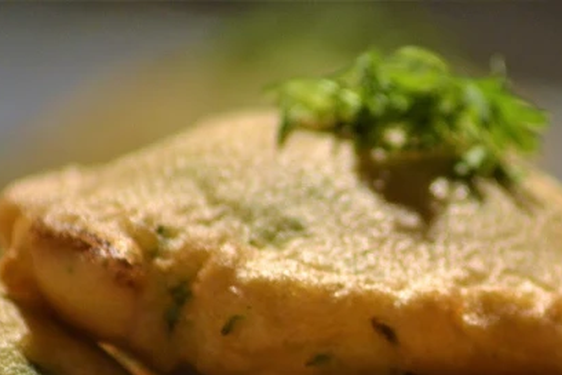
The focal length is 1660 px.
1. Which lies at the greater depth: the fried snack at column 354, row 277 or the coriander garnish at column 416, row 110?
The coriander garnish sits farther back.
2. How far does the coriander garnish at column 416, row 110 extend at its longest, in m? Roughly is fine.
My estimate is 0.03 m.
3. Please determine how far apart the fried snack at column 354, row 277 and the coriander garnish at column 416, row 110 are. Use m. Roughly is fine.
It's about 0.03 m.
